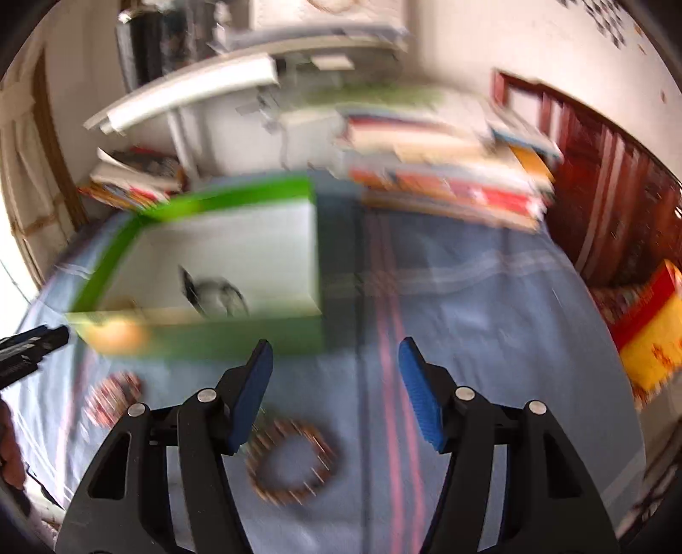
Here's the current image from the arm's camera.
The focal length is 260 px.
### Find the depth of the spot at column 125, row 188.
16.5 inches

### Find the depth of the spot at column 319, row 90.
13.8 inches

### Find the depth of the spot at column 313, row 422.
7.1 inches

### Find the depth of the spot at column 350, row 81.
14.7 inches

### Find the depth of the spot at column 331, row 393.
7.8 inches

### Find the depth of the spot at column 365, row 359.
8.4 inches

